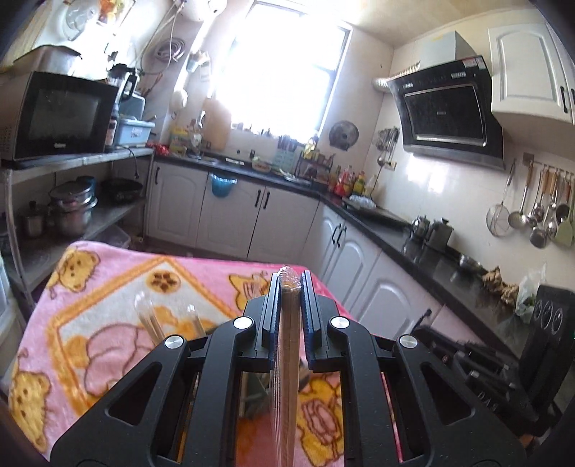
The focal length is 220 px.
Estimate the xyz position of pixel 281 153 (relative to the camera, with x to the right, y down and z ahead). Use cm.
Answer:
(-5.4, -70.8, 198.9)

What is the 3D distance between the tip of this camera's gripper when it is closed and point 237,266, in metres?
0.572

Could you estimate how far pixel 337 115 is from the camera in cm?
194.8

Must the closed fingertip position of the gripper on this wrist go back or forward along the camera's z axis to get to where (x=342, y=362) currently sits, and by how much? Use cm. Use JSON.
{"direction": "back", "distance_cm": 6.5}

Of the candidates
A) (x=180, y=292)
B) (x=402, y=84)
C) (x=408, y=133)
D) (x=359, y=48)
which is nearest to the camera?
(x=180, y=292)

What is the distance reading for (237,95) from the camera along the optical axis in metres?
1.823

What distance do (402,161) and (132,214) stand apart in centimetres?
213.9

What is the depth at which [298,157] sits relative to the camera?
79.76 inches

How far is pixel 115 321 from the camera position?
0.308 meters

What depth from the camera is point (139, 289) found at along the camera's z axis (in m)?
0.421

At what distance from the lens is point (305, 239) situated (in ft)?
5.645

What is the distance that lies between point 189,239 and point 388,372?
1692 millimetres

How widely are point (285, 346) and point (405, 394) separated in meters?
0.066

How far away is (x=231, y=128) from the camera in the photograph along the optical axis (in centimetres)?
186.7

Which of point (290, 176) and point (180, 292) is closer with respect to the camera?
point (180, 292)

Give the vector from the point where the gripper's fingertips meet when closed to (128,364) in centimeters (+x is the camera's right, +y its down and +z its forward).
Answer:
(-26.4, 19.0, 11.4)

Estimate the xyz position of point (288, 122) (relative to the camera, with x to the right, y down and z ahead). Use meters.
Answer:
(0.017, -1.039, 1.996)

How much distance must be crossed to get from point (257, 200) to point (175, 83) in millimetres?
1206

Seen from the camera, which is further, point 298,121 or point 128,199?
point 298,121

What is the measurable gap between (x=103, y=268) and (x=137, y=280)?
110 mm

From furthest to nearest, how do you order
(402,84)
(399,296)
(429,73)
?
1. (402,84)
2. (429,73)
3. (399,296)

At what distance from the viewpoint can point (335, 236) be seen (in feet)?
4.215

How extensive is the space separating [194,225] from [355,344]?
162.8 cm

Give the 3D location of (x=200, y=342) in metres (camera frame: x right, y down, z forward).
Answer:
(-0.033, 0.044, 0.073)

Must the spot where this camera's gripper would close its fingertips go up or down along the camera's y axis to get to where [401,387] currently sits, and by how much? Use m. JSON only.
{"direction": "down", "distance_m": 0.017}

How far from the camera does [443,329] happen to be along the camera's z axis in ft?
1.588
